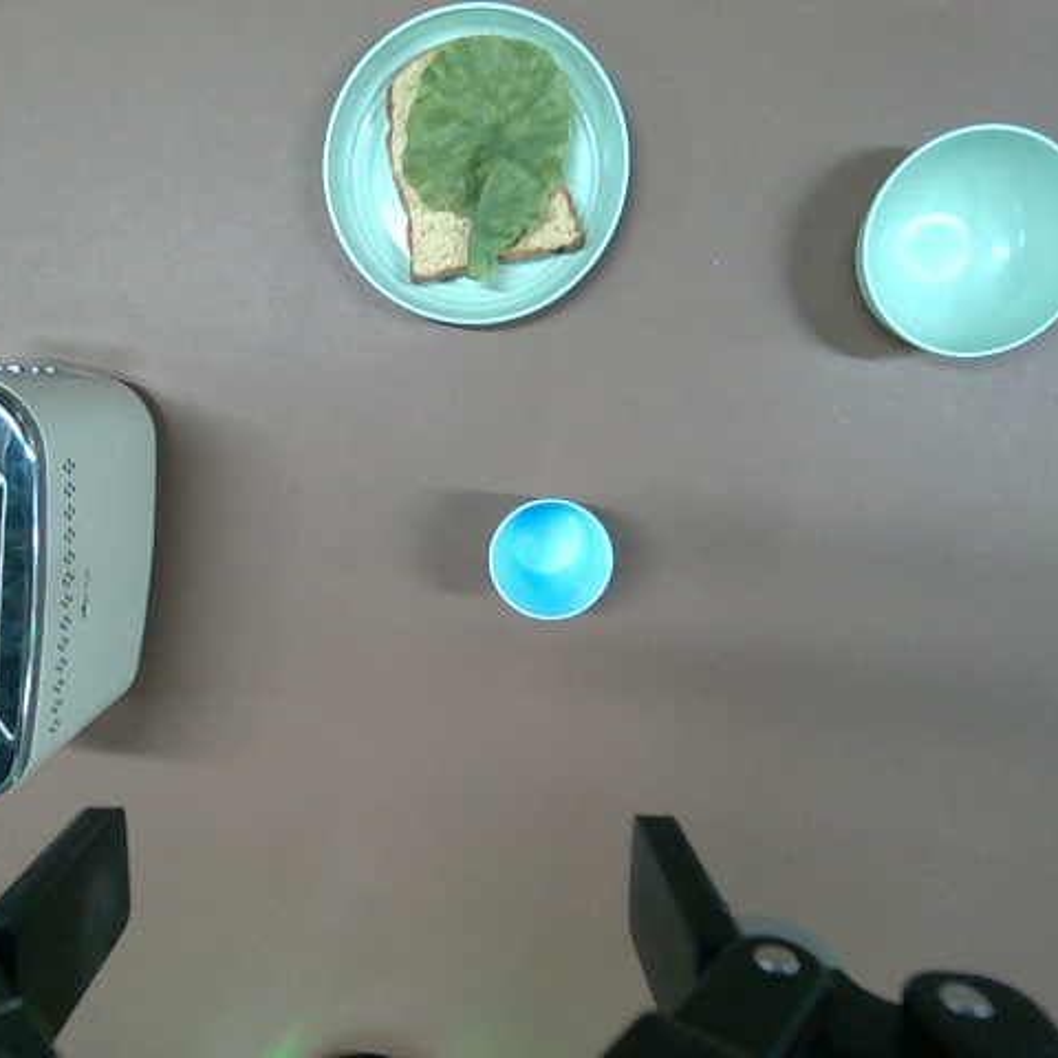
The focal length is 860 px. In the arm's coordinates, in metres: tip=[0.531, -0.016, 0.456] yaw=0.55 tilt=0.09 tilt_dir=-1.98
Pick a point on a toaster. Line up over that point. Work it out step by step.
Toaster: pixel (9, 472)
Spot straight below the gripper: (466, 535)
Offset right in the picture ~ -0.236 m
Offset up in the picture ~ 0.060 m
Picture right, in the arm's axes = (cos(yaw), sin(yaw)) = (cos(0.55), sin(0.55)) = (0.853, 0.523)
Picture up, in the arm's axes = (-sin(yaw), cos(yaw)) = (-0.523, 0.853)
Move = offset right * picture right + offset up * picture up = -0.236 * (0.853, 0.523) + 0.060 * (-0.523, 0.853) = (-0.233, -0.072) m
New position = tip + move = (0.531, -0.016) + (-0.233, -0.072) = (0.298, -0.088) m
Length of the move = sqrt((-0.233)**2 + (-0.072)**2) = 0.244 m
Lined up to begin with (within 0.02 m)? 0.244 >= 0.02, so no
